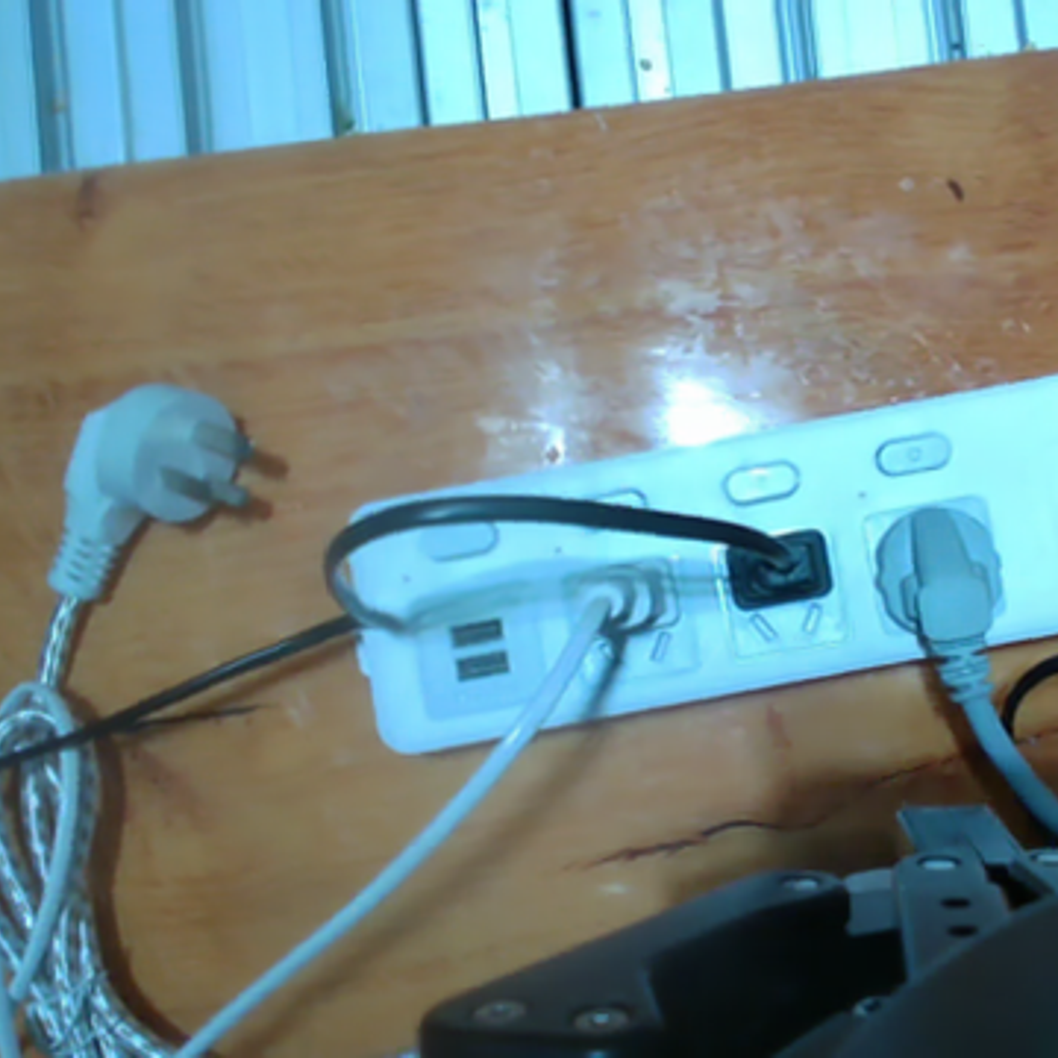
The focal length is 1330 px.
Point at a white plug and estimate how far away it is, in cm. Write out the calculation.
Pixel: (157, 456)
Edges: (65, 523), (232, 418)
Size in pixels = √((232 − 65)² + (523 − 418)²) = 197 px
Physical size ≈ 5.5 cm
Depth = focal length × physical size / size in pixels = 1330 × 5.5 / 197 = 37.1 cm
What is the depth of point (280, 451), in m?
0.40
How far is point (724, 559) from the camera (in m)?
0.36
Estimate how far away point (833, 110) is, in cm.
40.1
